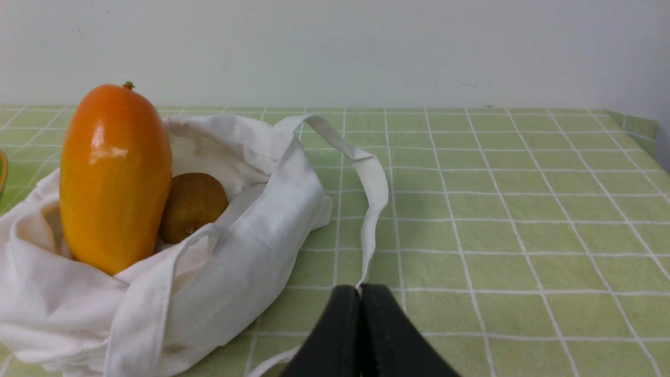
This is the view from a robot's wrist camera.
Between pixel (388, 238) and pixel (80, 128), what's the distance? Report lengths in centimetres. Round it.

The Euclidean distance from pixel (388, 238) to pixel (80, 128) measures 23 cm.

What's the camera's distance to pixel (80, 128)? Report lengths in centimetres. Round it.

Looking through the camera, pixel (80, 128) is about 27 cm away.

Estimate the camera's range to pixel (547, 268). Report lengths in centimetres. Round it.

Pixel (547, 268) lies at roughly 35 cm from the camera.

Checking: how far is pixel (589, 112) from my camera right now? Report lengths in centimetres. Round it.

Along the camera's viewing axis, pixel (589, 112) is 56 cm out.

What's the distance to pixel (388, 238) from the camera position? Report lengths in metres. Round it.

Measured from the camera, pixel (388, 238) is 0.39 m away.

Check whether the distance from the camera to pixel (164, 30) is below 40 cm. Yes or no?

no

